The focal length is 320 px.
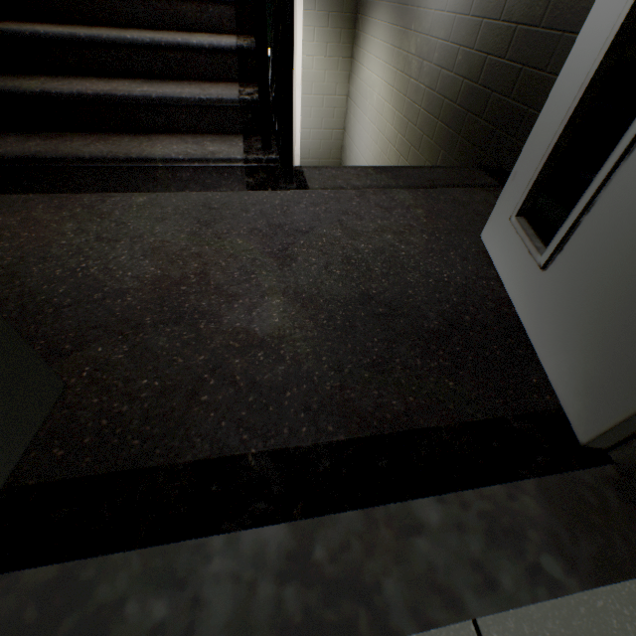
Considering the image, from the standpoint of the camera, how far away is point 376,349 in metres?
0.98

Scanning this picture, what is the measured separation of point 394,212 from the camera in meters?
1.59

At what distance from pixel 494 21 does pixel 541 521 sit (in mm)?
2844

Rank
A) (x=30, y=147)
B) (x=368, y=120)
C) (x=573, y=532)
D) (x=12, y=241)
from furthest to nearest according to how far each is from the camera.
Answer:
(x=368, y=120) → (x=30, y=147) → (x=12, y=241) → (x=573, y=532)

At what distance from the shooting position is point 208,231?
4.50 feet

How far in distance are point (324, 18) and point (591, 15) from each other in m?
5.05

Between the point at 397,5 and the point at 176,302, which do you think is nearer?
the point at 176,302

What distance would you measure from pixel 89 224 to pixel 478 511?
1685 mm

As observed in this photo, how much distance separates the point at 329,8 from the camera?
4496 millimetres

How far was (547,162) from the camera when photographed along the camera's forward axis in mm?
1038

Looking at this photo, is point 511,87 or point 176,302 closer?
point 176,302

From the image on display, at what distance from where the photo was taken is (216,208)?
1.51 m

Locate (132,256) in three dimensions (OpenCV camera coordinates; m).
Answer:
(-0.71, -0.23, 1.22)

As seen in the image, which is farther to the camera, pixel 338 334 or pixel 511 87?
pixel 511 87

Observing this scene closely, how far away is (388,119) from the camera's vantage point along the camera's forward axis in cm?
381

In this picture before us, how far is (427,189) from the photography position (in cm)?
180

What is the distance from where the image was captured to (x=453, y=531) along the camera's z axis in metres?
0.66

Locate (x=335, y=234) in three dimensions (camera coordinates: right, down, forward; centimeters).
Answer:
(8, -37, 142)

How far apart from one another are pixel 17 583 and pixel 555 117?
5.84 feet

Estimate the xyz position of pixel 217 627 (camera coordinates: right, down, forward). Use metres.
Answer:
(-0.17, 0.53, 0.54)

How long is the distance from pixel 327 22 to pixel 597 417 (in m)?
5.95

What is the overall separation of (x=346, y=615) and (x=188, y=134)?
2.00m

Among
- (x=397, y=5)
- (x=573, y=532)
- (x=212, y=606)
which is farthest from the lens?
(x=397, y=5)
